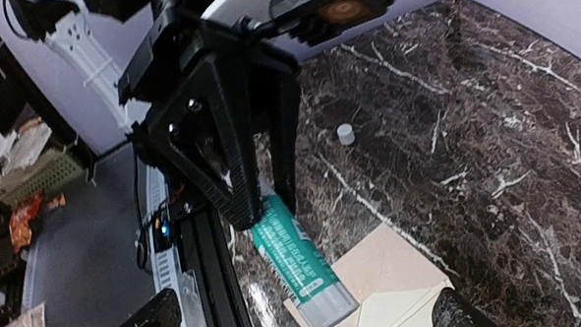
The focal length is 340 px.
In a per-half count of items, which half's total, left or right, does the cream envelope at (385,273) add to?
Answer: Right.
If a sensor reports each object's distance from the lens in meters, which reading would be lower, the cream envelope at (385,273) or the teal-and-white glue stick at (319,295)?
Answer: The teal-and-white glue stick.
